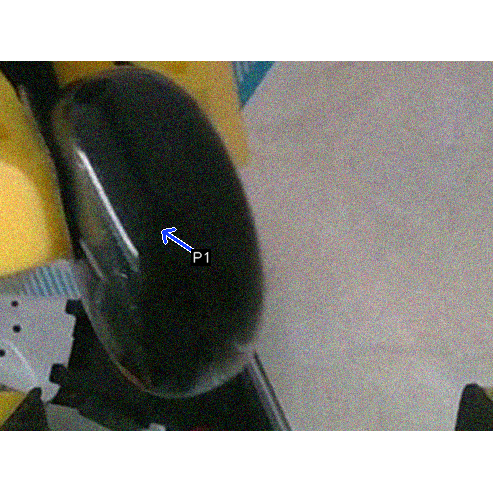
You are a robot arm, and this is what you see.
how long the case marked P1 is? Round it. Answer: 4 centimeters
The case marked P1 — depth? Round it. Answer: 9 centimeters
